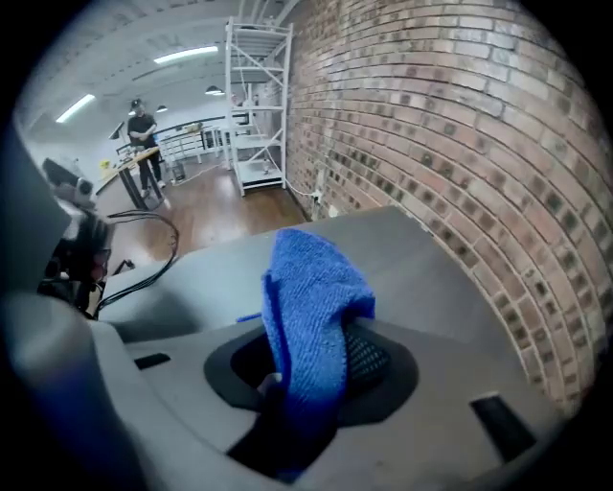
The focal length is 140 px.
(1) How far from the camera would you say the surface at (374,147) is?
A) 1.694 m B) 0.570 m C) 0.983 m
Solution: B
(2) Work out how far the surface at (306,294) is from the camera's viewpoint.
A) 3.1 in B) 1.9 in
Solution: A
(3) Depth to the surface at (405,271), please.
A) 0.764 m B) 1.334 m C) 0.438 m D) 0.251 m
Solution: D
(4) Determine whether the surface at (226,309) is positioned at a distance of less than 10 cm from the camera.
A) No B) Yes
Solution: A
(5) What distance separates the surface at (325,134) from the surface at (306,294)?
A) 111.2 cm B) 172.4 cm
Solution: A
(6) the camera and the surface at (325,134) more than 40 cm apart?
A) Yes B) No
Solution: A
